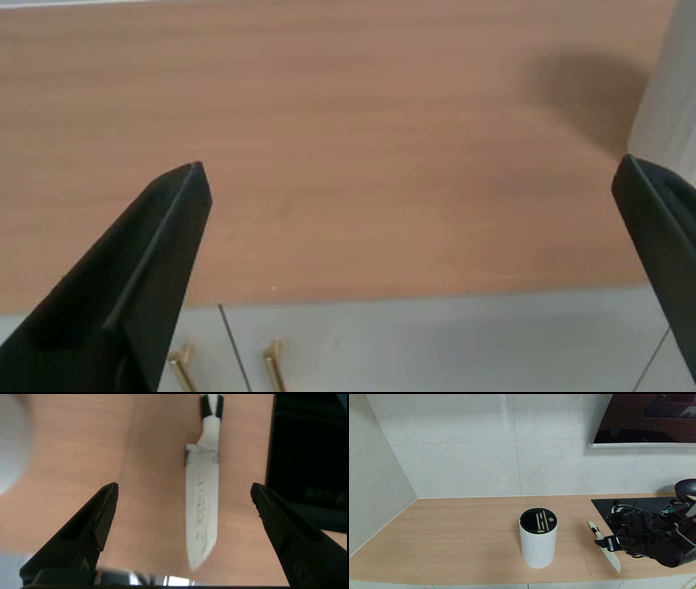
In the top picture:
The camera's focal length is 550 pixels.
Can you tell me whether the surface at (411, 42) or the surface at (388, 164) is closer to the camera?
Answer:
The surface at (388, 164)
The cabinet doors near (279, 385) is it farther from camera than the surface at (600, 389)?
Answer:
No
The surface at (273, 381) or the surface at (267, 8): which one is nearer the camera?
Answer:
The surface at (273, 381)
